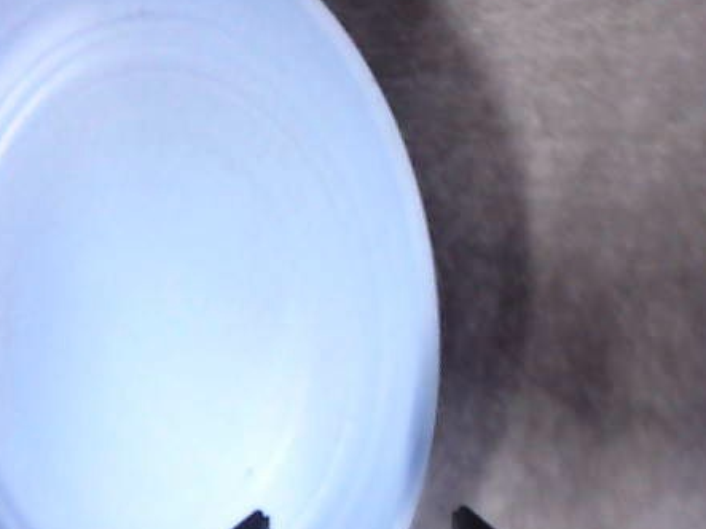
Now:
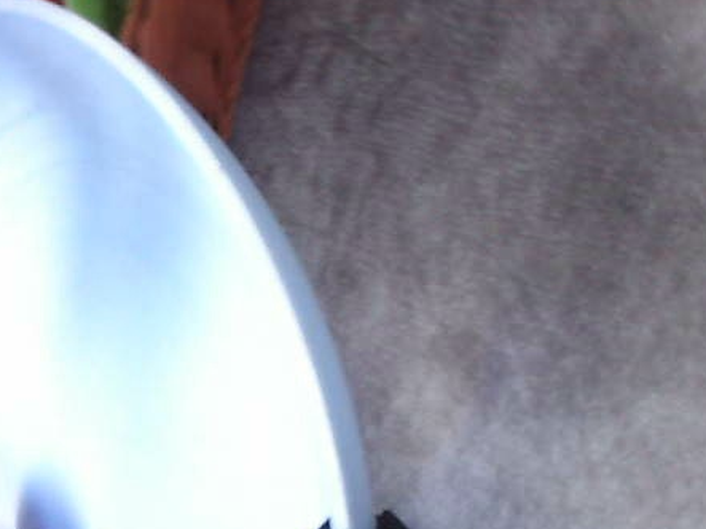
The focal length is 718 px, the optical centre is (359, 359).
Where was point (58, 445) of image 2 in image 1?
out of view
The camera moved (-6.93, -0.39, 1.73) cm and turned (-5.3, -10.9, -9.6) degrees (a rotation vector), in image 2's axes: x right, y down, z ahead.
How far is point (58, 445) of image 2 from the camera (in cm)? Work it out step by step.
In image 1: out of view, so can't triangulate
Depth ≈ 19.0 cm
